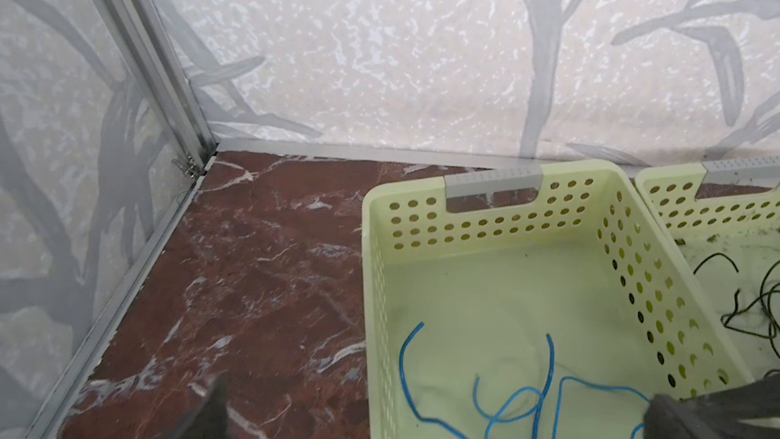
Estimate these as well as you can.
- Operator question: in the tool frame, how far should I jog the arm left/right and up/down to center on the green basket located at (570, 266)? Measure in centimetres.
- To center the green basket located at (570, 266) on the tool axis, the gripper moves 11.8 centimetres right and 14.4 centimetres down.
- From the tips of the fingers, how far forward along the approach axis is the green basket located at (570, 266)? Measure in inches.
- 9.3 inches.
